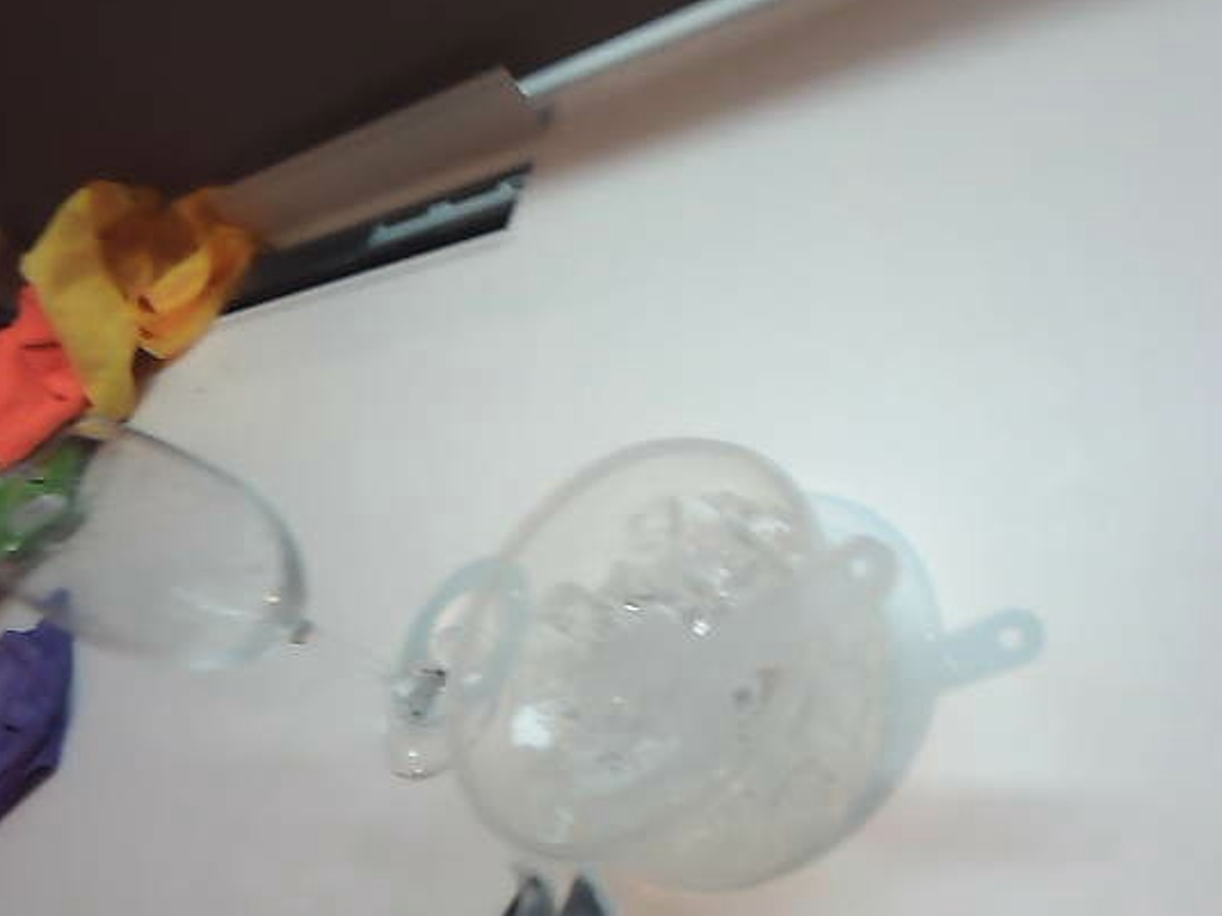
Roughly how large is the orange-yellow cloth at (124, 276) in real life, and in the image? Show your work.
Real size ≈ 18.1 cm
Edges: (63, 344), (202, 192)
Size in the image = √((202 − 63)² + (344 − 192)²) = 206 px
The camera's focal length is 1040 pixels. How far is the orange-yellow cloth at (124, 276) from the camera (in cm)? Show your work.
Depth = focal length × real size / size in the image = 1040 × 18.1 / 206 = 91.4 cm
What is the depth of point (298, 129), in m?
0.85
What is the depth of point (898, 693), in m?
0.37
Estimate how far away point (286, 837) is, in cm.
51.2
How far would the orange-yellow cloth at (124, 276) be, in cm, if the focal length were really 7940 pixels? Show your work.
Depth = focal length × real size / size in the image = 7940 × 18.1 / 206 = 697.6 cm
